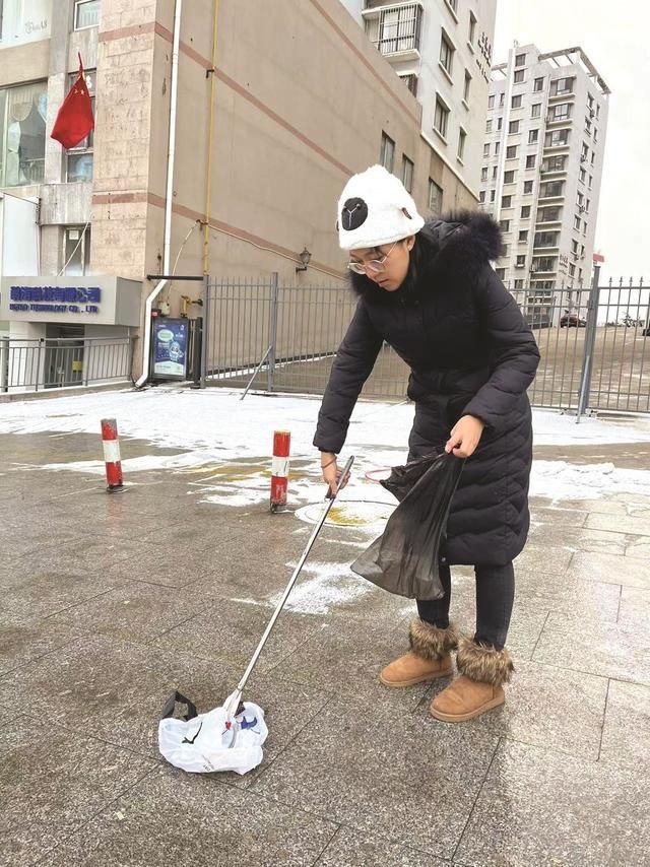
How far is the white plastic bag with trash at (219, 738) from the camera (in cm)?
215.6
